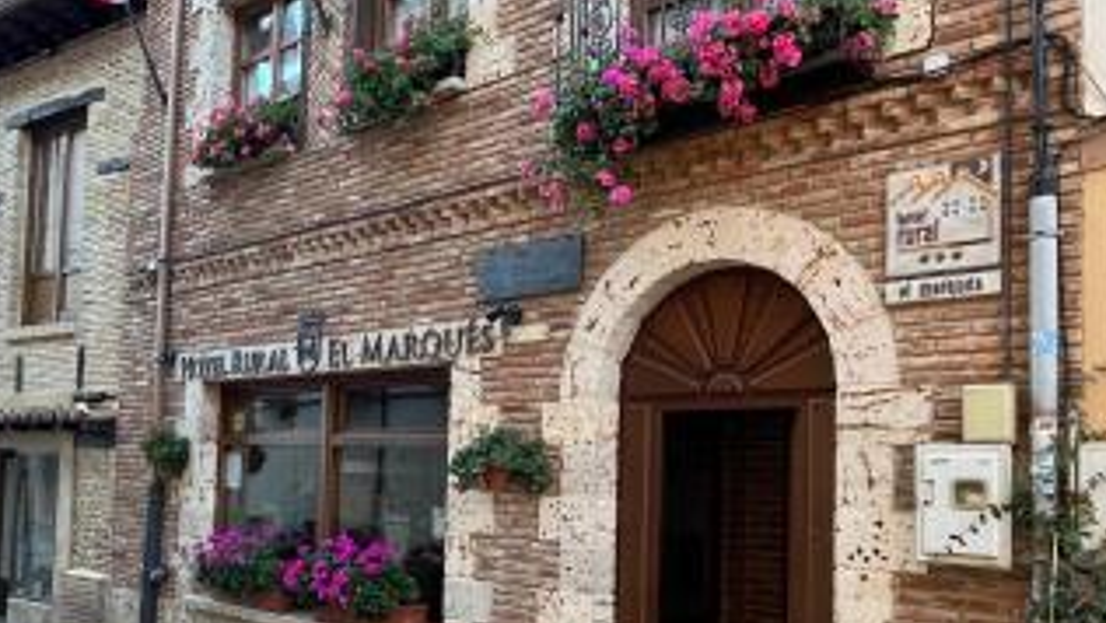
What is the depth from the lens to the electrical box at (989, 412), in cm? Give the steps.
Edge pixels: (989, 382), (989, 443)
Real span across the line of sight ≈ 23.6 cm
Apparent span = 443 − 382 = 61 px
Focal length ≈ 1050 px
Distance = focal length × real span / apparent span = 1050 × 23.6 / 61 = 406.2 cm
